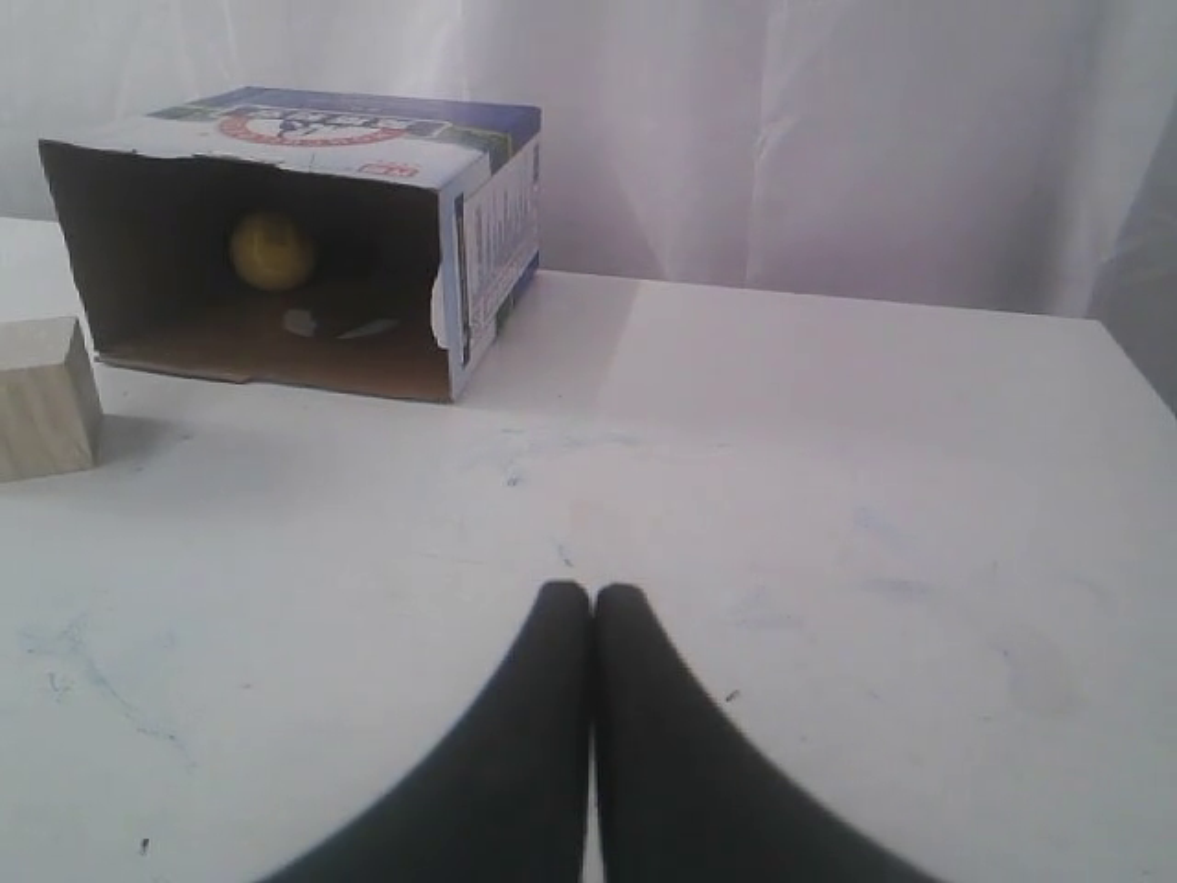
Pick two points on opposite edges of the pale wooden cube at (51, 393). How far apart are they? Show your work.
Actual size: about 8.4 cm
Opposite edges: (51, 319), (51, 475)
Apparent size = 475 - 319 = 156 px
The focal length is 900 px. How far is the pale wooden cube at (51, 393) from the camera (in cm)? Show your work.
Depth = focal length * actual size / apparent size = 900 * 8.4 / 156 = 48.5 cm
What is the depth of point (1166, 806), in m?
0.314
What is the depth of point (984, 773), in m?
0.325
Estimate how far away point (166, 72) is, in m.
0.807
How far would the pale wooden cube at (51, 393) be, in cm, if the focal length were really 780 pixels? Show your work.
Depth = focal length * actual size / apparent size = 780 * 8.4 / 156 = 42.0 cm
